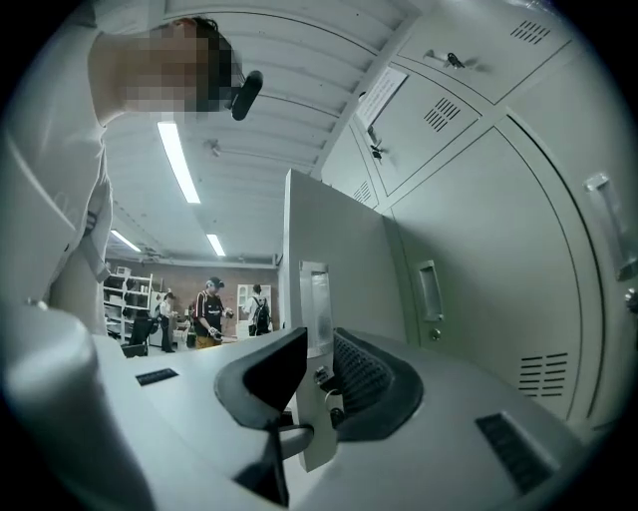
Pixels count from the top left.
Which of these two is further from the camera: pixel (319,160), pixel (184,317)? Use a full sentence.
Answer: Of pixel (319,160) and pixel (184,317), the one with the larger depth is pixel (184,317).
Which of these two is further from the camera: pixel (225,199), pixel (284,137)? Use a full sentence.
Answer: Of pixel (225,199) and pixel (284,137), the one with the larger depth is pixel (225,199).
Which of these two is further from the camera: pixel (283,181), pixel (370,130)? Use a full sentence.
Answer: Of pixel (283,181) and pixel (370,130), the one with the larger depth is pixel (283,181).
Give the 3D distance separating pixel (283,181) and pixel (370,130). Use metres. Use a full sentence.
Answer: The segment joining pixel (283,181) and pixel (370,130) has a length of 1.89 m.
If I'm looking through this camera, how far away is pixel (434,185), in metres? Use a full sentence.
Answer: The distance between the lens and pixel (434,185) is 0.22 m.
